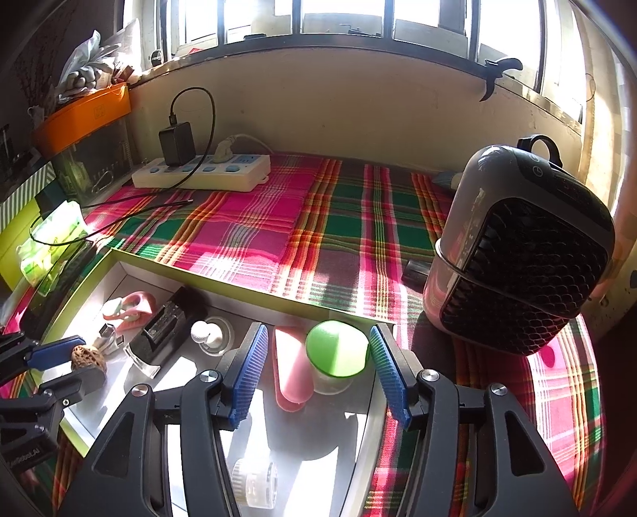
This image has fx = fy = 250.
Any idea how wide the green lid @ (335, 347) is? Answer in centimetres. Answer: 3.1 centimetres
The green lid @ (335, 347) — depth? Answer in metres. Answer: 0.116 metres
